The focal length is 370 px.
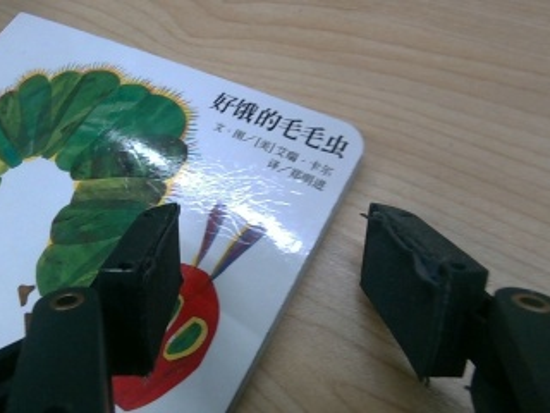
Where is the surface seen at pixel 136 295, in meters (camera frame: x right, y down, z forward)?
(-0.024, 0.015, 0.063)

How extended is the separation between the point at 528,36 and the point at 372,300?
0.116 m

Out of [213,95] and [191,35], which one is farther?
[191,35]

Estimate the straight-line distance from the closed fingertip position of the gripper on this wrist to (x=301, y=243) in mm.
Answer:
11

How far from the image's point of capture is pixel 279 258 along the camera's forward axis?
11.2 centimetres

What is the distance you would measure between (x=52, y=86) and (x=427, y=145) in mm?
151

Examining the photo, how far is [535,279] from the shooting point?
0.112 m

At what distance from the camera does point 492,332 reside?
0.065 m

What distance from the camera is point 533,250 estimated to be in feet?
0.378

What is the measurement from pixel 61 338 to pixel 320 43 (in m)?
0.145

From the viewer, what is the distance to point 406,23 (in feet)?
0.507

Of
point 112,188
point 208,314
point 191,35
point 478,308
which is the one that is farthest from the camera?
point 191,35

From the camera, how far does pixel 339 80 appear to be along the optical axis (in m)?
0.148

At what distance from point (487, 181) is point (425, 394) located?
6.8 centimetres

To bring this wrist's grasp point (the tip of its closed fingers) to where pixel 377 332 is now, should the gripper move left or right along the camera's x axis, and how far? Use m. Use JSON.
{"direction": "right", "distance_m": 0.031}

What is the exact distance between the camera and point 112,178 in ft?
0.431

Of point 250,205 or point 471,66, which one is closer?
point 250,205

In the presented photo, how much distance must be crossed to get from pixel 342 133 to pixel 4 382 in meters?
0.110

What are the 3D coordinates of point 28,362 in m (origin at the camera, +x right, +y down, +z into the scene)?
(-0.033, 0.021, 0.047)

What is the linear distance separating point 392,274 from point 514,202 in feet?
0.208

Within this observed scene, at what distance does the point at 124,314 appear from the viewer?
6.4 cm

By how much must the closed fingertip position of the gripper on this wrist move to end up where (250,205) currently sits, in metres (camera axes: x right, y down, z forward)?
(-0.006, -0.007, 0.007)

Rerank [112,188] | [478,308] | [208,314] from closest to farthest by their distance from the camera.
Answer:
[478,308], [208,314], [112,188]

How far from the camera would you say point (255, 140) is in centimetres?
12.9

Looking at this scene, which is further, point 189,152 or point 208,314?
point 189,152

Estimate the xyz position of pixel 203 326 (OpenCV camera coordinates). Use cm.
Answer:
(-2.1, 3.5, 10.8)

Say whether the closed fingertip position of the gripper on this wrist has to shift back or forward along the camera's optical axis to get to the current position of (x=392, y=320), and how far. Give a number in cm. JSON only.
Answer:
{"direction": "back", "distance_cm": 2.8}
